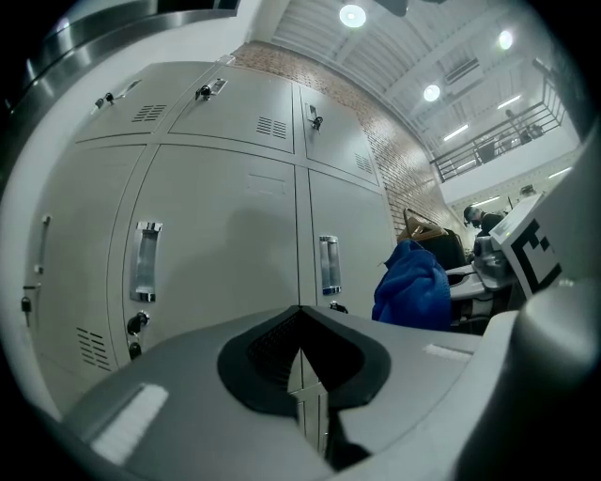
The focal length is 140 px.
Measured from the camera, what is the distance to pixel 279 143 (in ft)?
0.886

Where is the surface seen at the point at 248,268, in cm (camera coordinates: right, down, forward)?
(-7.5, 4.1, 19.1)

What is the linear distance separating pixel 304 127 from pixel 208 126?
238 millimetres

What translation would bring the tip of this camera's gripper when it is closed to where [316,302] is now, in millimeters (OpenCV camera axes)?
(18, 53, 113)

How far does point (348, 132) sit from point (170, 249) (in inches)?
23.06

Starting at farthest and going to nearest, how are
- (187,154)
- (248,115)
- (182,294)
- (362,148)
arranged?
1. (362,148)
2. (248,115)
3. (187,154)
4. (182,294)

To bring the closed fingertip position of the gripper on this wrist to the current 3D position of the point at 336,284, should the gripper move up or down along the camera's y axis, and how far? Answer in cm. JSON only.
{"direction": "down", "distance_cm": 2.9}

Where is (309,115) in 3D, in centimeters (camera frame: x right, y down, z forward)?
(2.4, -37.9, 35.1)

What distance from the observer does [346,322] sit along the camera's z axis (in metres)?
0.077

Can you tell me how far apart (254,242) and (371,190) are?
35.7 centimetres

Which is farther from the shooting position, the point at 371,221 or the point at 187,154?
the point at 371,221

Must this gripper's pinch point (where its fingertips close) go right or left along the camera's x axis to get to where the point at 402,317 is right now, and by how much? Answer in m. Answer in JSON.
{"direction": "right", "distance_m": 0.085}

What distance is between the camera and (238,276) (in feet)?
0.600

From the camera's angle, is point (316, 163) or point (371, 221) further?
point (371, 221)

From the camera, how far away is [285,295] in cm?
20.5

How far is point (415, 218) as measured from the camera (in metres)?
0.996

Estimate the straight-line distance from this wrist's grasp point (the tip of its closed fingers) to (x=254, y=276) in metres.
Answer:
0.111

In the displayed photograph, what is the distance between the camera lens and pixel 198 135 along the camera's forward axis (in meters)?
0.195

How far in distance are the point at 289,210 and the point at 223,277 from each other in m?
0.149

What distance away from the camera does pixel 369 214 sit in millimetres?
342

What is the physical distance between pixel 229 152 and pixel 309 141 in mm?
199

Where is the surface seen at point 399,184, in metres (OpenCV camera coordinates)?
(1.513, -0.842, 1.855)

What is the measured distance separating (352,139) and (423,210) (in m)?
2.665

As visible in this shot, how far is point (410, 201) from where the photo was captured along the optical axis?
6.292ft

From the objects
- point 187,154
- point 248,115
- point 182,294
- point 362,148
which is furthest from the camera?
point 362,148

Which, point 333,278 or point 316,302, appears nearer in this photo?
point 316,302

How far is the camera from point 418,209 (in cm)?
201.0
